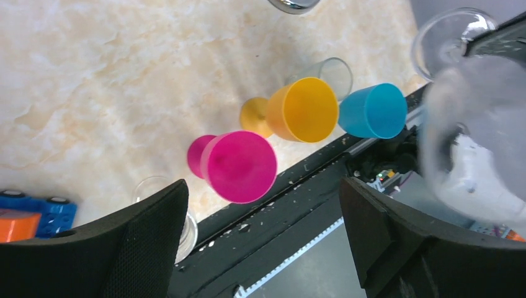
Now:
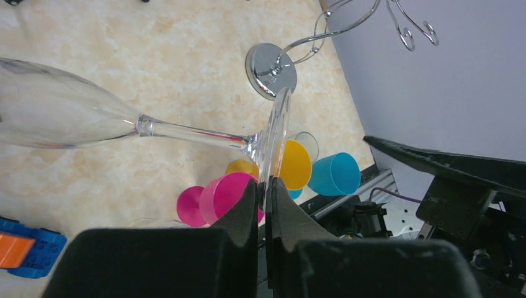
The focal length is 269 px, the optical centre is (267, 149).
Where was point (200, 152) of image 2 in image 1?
[206, 95]
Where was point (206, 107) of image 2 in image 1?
[207, 36]
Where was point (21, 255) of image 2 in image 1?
[29, 230]
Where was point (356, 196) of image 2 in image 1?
[403, 125]
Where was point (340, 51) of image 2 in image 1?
out of view
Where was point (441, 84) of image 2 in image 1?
out of view
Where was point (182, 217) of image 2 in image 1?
[195, 171]
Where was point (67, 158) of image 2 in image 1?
[56, 122]
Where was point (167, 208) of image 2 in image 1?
[176, 163]
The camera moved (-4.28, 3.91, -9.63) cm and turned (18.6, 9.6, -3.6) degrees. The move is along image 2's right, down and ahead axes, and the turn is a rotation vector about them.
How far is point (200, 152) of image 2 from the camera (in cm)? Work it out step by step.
Match in image 1: (206, 95)
Lens distortion: small
With the camera's turn undone = (206, 95) rotated by (-18.6, -9.6, 3.6) degrees = (158, 178)
Parallax in x = 158 − 200 = -42 px
Pixels from centre = 158 − 267 = -109 px
Depth = (focal length × move right − pixels from centre × move ahead) ÷ parallax = (269 × (-4.28) − (-109) × (-9.63)) ÷ (-42) = (-1151.32 − 1049.67) ÷ (-42) = -2200.99 ÷ (-42) = 52.4 cm
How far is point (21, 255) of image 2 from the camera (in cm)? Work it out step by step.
Match in image 1: (29, 230)
Lens distortion: small
With the camera's turn undone = (29, 230) rotated by (-18.6, -9.6, 3.6) degrees = (-138, 348)
Parallax in x = -138 − 21 = -159 px
Pixels from centre = -138 − 267 = -405 px
Depth = (focal length × move right − pixels from centre × move ahead) ÷ parallax = (269 × (-4.28) − (-405) × (-9.63)) ÷ (-159) = (-1151.32 − 3900.15) ÷ (-159) = -5051.47 ÷ (-159) = 31.8 cm
